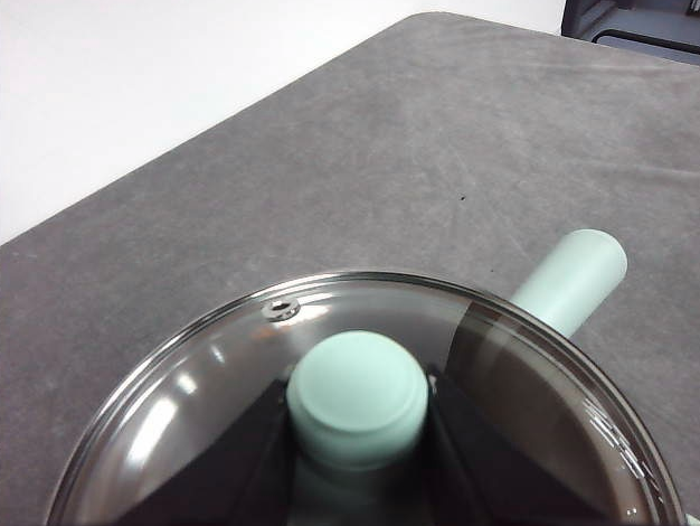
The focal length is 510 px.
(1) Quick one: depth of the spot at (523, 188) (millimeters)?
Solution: Roughly 452mm
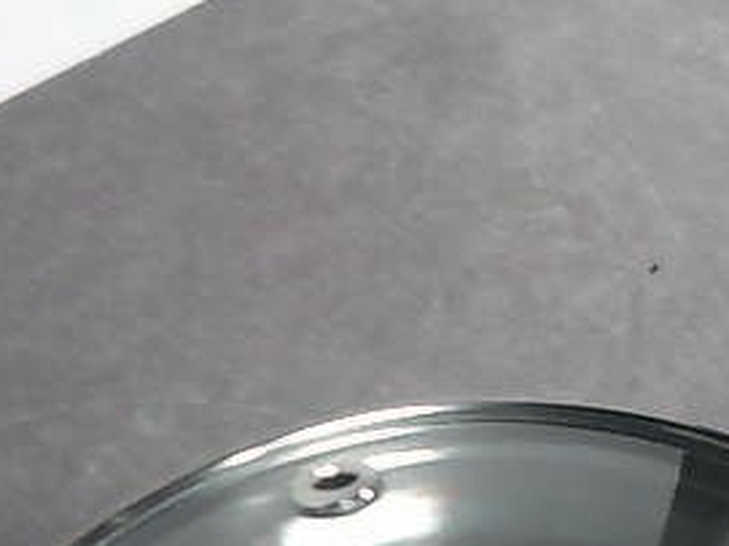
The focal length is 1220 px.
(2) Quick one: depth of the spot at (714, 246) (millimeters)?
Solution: Roughly 460mm
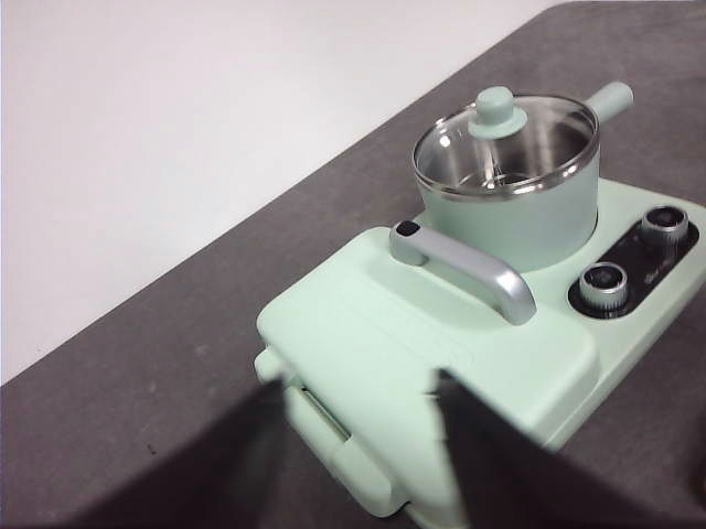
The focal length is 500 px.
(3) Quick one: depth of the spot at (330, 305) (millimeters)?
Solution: Roughly 437mm
